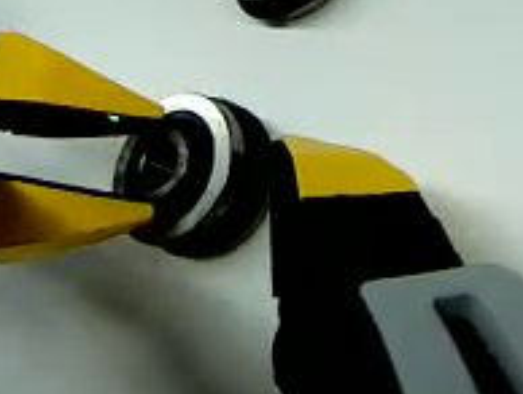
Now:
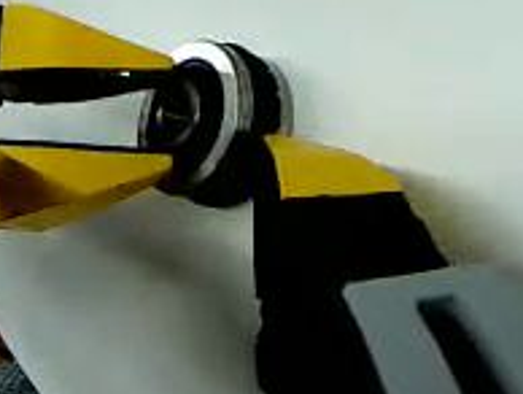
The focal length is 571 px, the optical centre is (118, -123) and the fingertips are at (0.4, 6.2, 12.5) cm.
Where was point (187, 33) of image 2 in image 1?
[180, 84]
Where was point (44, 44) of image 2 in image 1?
[33, 77]
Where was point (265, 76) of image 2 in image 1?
[259, 136]
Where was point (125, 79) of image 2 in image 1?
[112, 123]
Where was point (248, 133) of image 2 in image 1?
[236, 189]
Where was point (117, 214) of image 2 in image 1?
[86, 258]
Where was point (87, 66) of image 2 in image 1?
[75, 105]
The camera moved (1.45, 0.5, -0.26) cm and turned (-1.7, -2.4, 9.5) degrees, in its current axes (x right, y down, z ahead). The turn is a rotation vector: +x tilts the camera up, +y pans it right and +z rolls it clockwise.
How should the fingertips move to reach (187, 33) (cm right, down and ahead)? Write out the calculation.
In image 1: (180, 84)
Lens distortion: large, but it has little effect on this depth
Without the rotation = (180, 84) rotated by (1.7, 2.4, -9.5) degrees = (235, 51)
Disparity in x = 235 - 187 = 48 px
Pixels from centre = 235 - 118 = 117 px
Depth = (focal length * move right - pixels from centre * move ahead) / disparity = (571 * 1.45 - 117 * (-0.26)) / 48 = (827.95 - (-30.42)) / 48 = 858.37 / 48 = 17.9 cm
Right of the camera = (x - centre x) * depth / focal length = (187 - 118) * 17.9 / 571 = 2.2 cm
Down from the camera = (y - centre y) * depth / focal length = (33 - (-123)) * 17.9 / 571 = 4.9 cm
From the fingertips = (right, down, depth) - fingertips = (2.2, 4.9, 17.9) - (0.4, 6.2, 12.5) = (1.8, -1.3, 5.4) cm
Between the fingers? no
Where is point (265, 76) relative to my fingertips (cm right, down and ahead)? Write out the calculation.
In image 1: (259, 136)
Lens distortion: too large to triangulate
Depth by eye ≈ 13.1 cm
Right of the camera ≈ 3.6 cm
Down from the camera ≈ 4.9 cm
From the fingertips = (right, down, depth) - fingertips = (3.6, 4.9, 13.1) - (0.4, 6.2, 12.5) = (3.2, -1.3, 0.6) cm
Between the fingers? maybe
